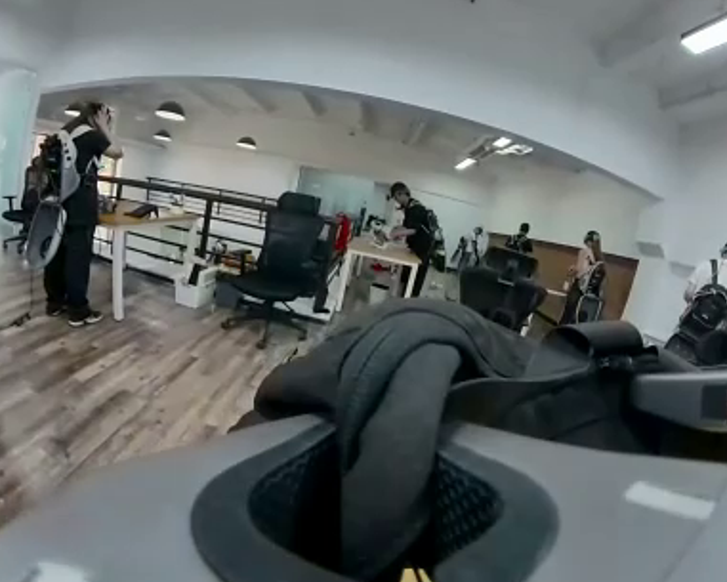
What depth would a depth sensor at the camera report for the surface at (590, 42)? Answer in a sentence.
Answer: Seen from the camera, the surface at (590, 42) lies at a depth of 1.92 m.
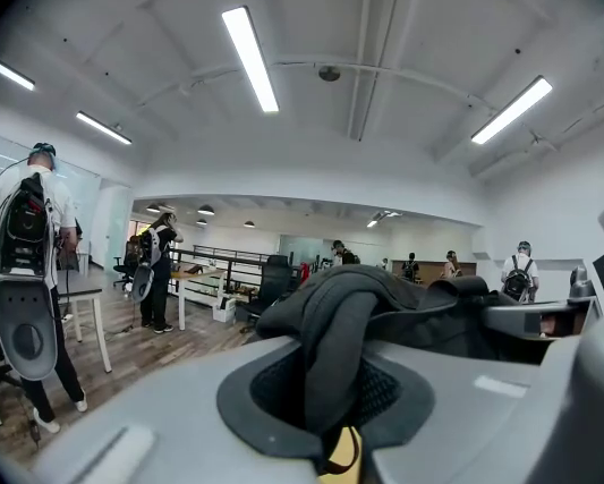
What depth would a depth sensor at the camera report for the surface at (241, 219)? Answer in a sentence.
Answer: Seen from the camera, the surface at (241, 219) lies at a depth of 5.53 m.
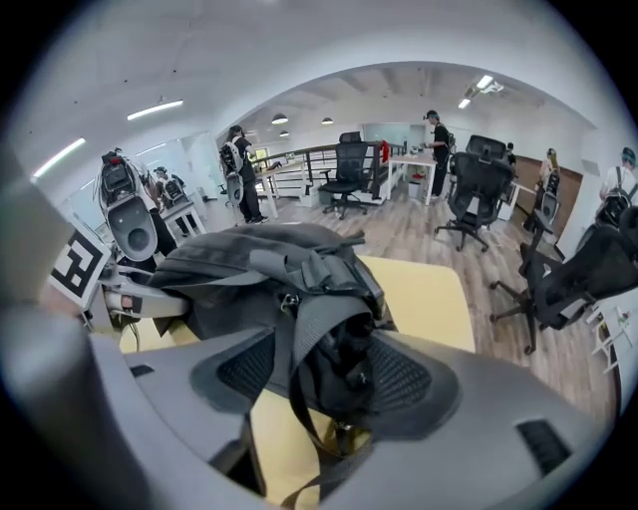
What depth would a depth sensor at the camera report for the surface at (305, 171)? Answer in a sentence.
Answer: Seen from the camera, the surface at (305, 171) lies at a depth of 2.88 m.
